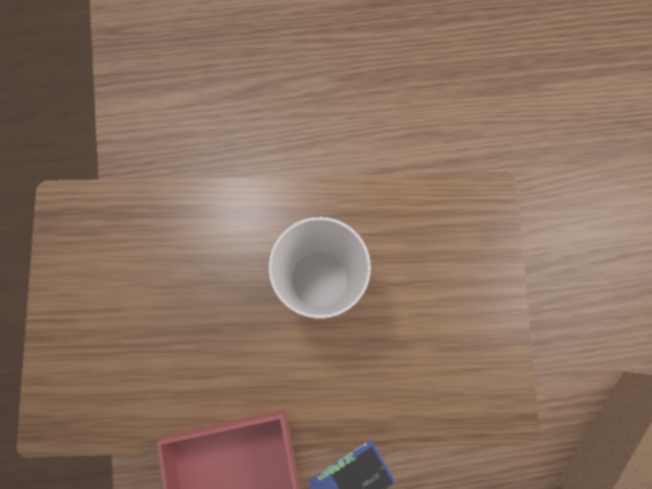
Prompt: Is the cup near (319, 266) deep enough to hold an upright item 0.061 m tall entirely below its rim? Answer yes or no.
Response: yes

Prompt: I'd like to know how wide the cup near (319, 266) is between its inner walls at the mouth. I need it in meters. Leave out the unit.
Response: 0.095

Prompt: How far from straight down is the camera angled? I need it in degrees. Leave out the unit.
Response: 10

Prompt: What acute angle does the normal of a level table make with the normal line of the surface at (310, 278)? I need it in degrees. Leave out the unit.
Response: 0

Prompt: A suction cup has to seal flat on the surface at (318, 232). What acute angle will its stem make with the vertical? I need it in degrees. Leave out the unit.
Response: 83

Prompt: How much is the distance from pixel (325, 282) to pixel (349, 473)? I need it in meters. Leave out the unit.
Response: 0.220

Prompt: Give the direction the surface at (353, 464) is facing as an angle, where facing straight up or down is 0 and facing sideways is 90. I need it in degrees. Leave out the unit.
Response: 0

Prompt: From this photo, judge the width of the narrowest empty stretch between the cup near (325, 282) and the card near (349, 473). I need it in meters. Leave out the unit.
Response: 0.159

